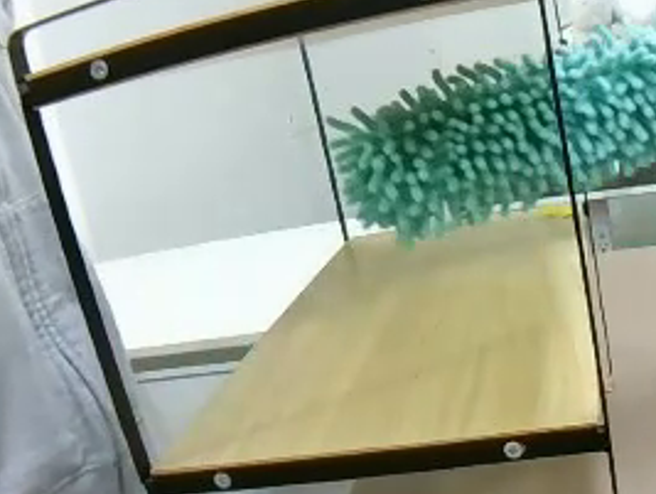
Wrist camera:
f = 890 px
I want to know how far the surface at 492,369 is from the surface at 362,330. approx. 11.7 cm
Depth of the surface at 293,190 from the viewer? approx. 321.0 cm
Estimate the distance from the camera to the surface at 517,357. approx. 41.1 cm
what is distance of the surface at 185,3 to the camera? approx. 33.9 cm
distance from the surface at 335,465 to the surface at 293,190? approx. 286.9 cm
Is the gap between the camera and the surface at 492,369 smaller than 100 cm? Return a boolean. true
